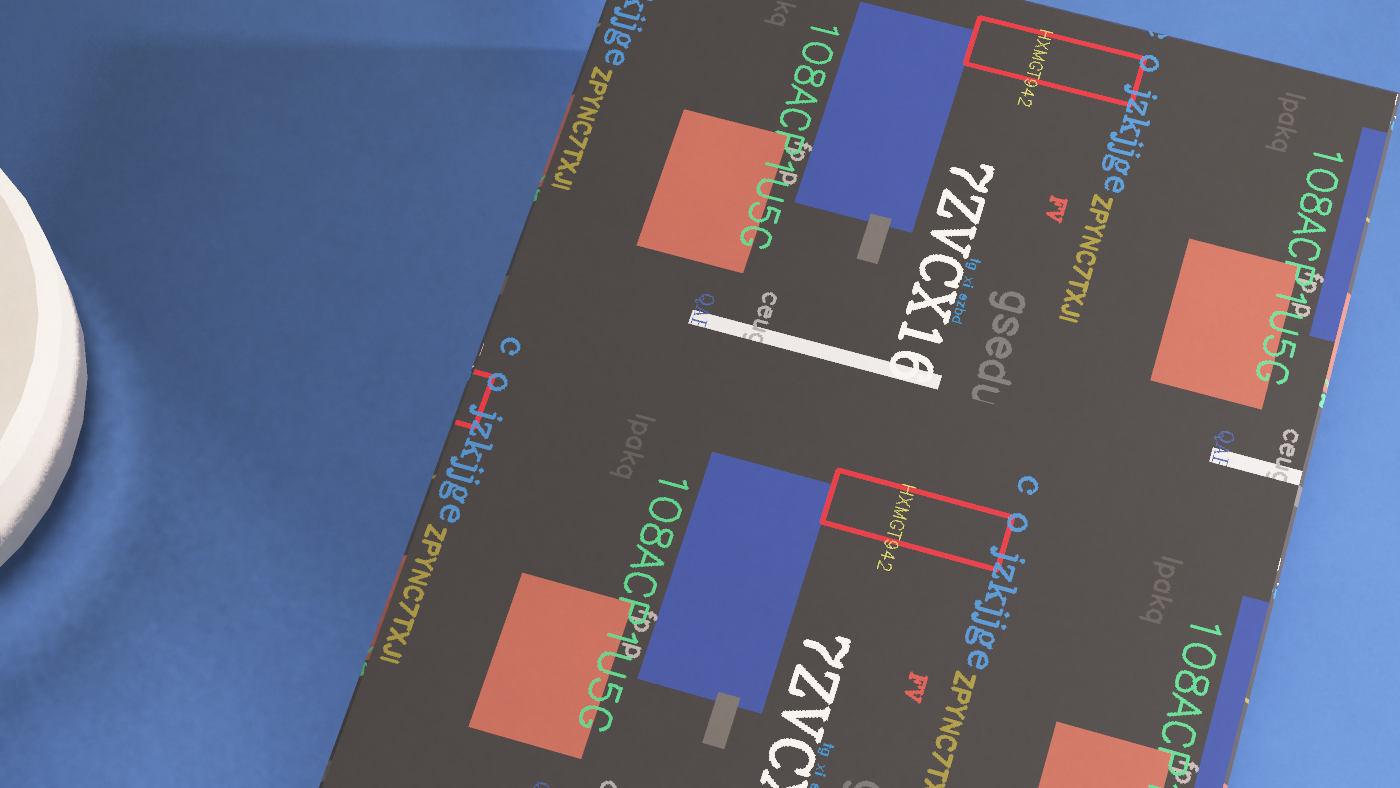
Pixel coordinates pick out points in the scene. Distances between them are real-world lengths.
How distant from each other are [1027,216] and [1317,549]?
0.099m

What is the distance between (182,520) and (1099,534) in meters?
0.197

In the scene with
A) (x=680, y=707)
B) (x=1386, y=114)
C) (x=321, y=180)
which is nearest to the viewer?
(x=680, y=707)

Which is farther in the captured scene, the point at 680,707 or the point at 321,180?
the point at 321,180

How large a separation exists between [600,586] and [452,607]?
28mm

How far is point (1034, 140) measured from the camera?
2.164ft

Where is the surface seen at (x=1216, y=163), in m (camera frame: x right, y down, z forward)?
(0.102, -0.045, 0.657)

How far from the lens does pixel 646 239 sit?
25.70 inches

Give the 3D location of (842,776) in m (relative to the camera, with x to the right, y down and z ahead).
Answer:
(0.026, 0.070, 0.607)

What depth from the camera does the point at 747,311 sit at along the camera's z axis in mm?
646

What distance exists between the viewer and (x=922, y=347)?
0.642 metres

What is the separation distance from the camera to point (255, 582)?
2.266 feet

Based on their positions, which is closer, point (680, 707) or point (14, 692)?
point (680, 707)

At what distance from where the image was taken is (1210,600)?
61.9 cm

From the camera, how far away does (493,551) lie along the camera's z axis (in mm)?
627

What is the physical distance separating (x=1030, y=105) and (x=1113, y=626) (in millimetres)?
111

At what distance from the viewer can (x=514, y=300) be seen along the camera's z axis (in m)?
0.648

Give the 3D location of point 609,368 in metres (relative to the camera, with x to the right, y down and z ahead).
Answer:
(-0.017, -0.005, 0.642)

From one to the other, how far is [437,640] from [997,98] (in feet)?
0.515

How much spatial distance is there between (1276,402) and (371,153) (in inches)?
8.39

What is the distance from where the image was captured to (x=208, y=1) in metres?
0.748

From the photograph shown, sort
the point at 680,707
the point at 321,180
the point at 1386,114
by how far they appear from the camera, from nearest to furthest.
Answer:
the point at 680,707 < the point at 1386,114 < the point at 321,180
